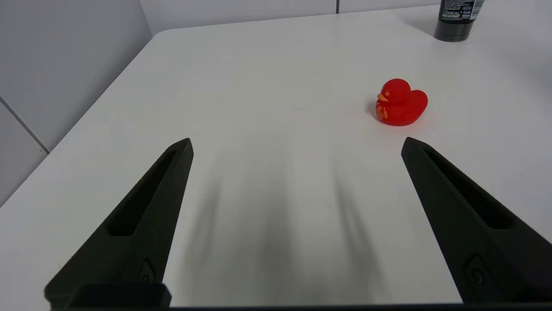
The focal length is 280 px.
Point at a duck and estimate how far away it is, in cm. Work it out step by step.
Position in the image: (401, 104)
Edges: (379, 92), (418, 116)
Span in pixels = √((418 − 379)² + (116 − 92)²) = 46 px
True span ≈ 4.5 cm
Depth = focal length × true span / span in pixels = 280 × 4.5 / 46 = 27.4 cm
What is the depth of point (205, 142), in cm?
29.2
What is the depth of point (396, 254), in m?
0.185
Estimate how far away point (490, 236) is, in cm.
7.3
